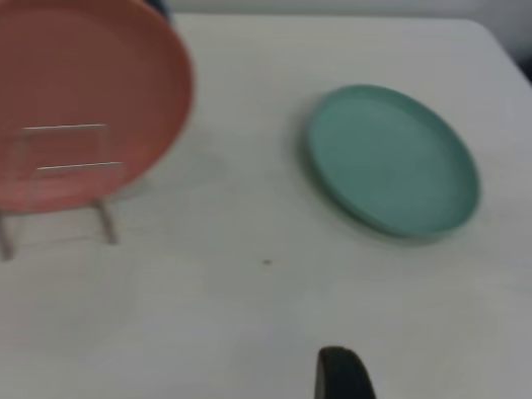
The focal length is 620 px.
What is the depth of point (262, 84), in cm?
68.9
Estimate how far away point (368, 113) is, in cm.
70.3
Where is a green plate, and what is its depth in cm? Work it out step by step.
Location: (393, 164)
Edge pixels: (316, 111), (470, 214)
Size in the image = √((470 - 316)² + (214 - 111)²) = 185 px
Actual size ≈ 19.2 cm
Distance = focal length · actual size / size in the image = 620 · 19.2 / 185 = 64.3 cm
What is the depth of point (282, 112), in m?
0.672
